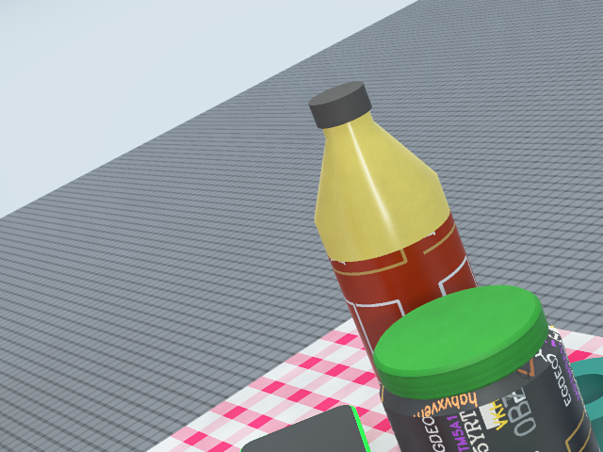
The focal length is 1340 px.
Of the jar seen at [481, 377] and the surface at [449, 288], which one is farther from the camera? Use a full sentence.
Between the surface at [449, 288] and the jar seen at [481, 377], the more distant from the lens is the surface at [449, 288].
Which is nearer in depth, the surface at [382, 439] or the surface at [209, 375]? Use a full sentence.
Out of the surface at [382, 439] and the surface at [209, 375], closest to the camera is the surface at [382, 439].
From where this photo was taken, how far away is the surface at [472, 439]? Answer in m. Use a full sentence.
From the viewpoint of this photo, the surface at [472, 439] is 0.562 meters away.
Would you say the surface at [325, 170] is behind the surface at [390, 393], depth-wise, from the camera's view?
Yes
What distance separates the jar seen at [481, 377] from the surface at [390, 393]? Answer in m. Use a full sentence.
The Euclidean distance from the jar seen at [481, 377] to the surface at [390, 393] measures 0.050 meters.
